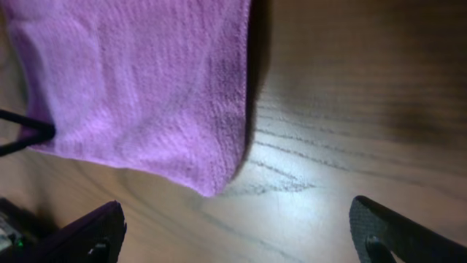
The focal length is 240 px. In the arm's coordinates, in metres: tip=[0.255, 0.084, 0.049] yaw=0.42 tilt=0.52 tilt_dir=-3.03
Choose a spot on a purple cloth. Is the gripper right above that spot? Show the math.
Purple cloth: pixel (135, 63)
Where the gripper would land: (281, 160)
Error right in the picture ≈ -0.123 m
Error up in the picture ≈ 0.060 m
Picture right, in the arm's axes = (cos(yaw), sin(yaw)) = (cos(0.42), sin(0.42)) = (0.913, 0.408)
Picture up, in the arm's axes = (-sin(yaw), cos(yaw)) = (-0.408, 0.913)
Move = error right · picture right + error up · picture up = -0.123 · (0.913, 0.408) + 0.060 · (-0.408, 0.913) = (-0.137, 0.005) m
Target = tip + move = (0.255, 0.084) + (-0.137, 0.005) = (0.118, 0.089) m
Distance to move = √((-0.137)² + 0.005²) = 0.137 m
Lined up (within 0.02 m)? 0.137 ≥ 0.02, so no
